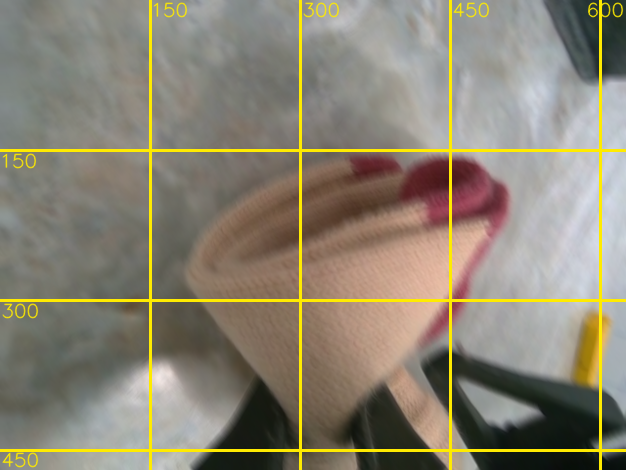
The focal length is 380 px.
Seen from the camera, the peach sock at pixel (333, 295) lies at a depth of 59 mm.
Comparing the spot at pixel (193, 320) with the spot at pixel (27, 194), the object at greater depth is the spot at pixel (193, 320).
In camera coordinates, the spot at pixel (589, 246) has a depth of 326 mm.
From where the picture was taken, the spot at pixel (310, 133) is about 108 mm away.
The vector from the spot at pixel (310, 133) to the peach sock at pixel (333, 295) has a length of 62 mm.
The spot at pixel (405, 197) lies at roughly 100 mm from the camera.
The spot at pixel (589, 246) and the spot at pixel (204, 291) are 365 mm apart.
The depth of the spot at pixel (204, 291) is 68 mm.
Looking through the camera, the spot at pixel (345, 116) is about 115 mm away.
